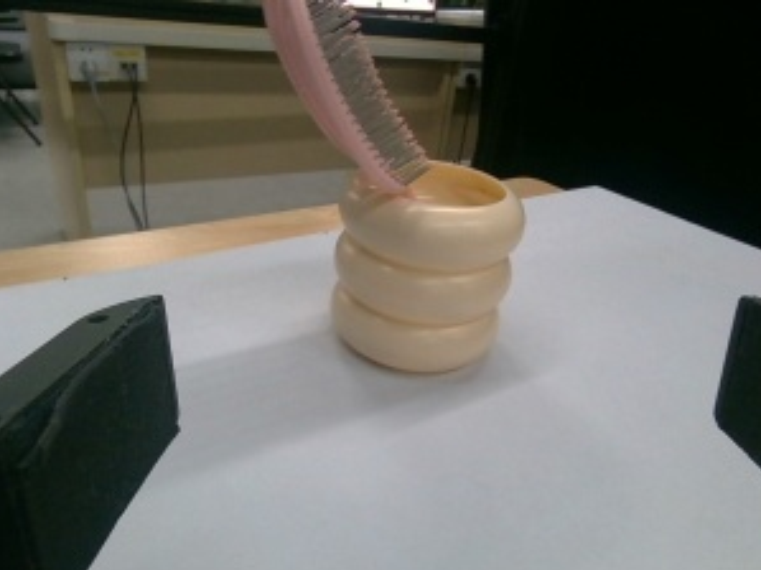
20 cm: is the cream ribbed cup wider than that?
no
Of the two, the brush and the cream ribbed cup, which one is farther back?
the cream ribbed cup
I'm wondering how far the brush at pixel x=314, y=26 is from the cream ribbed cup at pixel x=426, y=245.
approx. 10.9 cm
